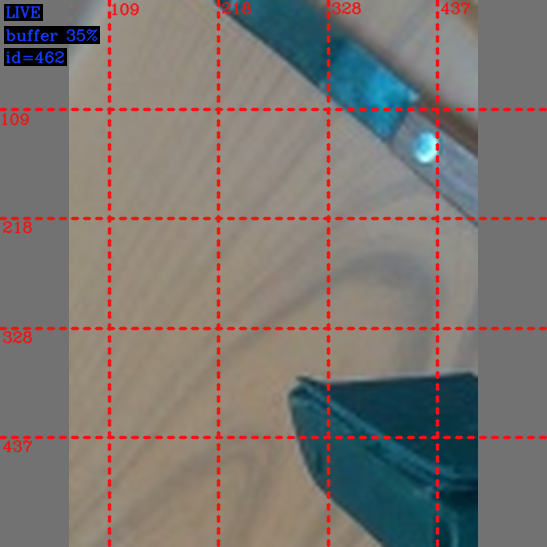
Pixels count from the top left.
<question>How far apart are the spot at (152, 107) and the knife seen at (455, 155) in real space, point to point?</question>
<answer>Approx. 112 millimetres</answer>
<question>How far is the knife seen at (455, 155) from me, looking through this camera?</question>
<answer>Approx. 169 millimetres</answer>
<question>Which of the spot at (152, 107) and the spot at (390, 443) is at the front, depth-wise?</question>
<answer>The spot at (390, 443)</answer>
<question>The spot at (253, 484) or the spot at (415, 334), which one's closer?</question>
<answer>The spot at (415, 334)</answer>
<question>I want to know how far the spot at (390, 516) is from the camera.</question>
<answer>Approx. 81 millimetres</answer>
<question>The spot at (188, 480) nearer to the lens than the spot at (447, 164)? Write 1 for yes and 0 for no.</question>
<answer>0</answer>
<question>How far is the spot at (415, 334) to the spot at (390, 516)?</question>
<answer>Approx. 112 millimetres</answer>
